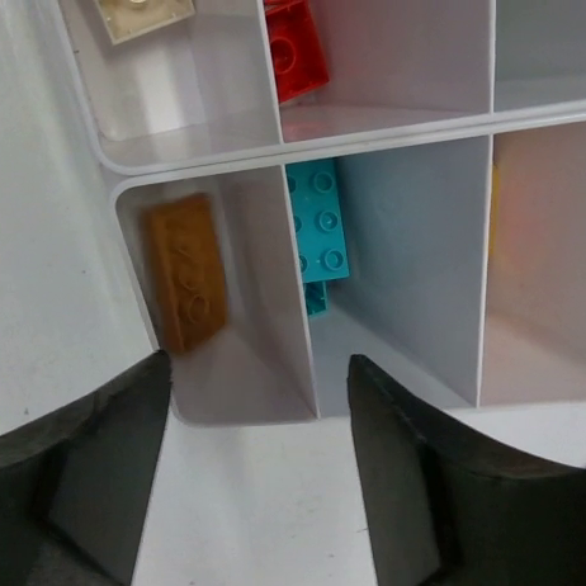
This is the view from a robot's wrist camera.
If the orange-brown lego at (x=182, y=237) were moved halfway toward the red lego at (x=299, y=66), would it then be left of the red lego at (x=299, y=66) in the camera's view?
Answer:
Yes.
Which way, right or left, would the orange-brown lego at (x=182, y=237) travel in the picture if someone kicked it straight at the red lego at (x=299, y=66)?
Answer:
Right.
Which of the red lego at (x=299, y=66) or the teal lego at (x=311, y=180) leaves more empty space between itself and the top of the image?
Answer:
The teal lego.
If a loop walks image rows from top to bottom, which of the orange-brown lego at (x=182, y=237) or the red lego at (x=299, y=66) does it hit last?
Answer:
The orange-brown lego.
